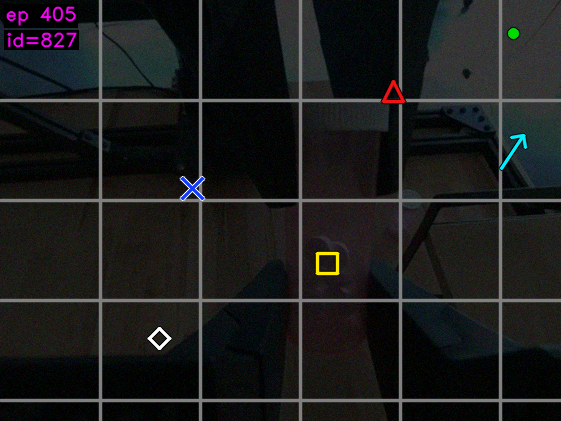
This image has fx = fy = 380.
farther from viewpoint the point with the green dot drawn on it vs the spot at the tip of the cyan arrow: the point with the green dot drawn on it
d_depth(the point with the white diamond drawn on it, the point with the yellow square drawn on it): 28.3 cm
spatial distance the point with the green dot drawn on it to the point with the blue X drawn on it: 273.6 cm
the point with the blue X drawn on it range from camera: 49.0 cm
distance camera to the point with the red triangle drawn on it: 9.5 cm
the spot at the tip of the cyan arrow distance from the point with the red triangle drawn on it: 209.9 cm
